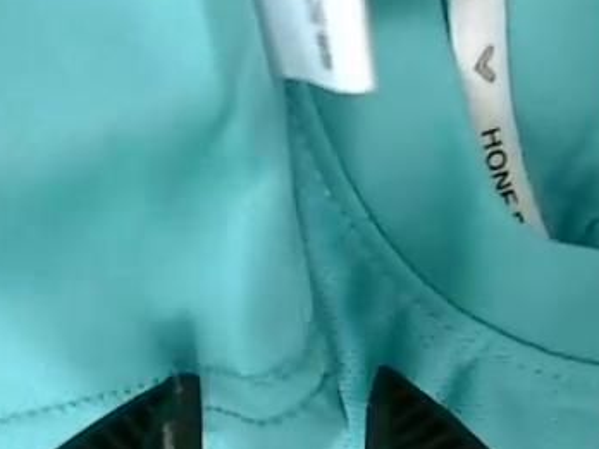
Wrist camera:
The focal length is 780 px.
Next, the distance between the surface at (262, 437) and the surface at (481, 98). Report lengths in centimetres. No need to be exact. Just about 6 centimeters.
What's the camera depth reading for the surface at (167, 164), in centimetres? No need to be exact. 11 centimeters from the camera.
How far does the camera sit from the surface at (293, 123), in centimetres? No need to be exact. 12 centimeters, roughly.
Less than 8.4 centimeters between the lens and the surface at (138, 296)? no
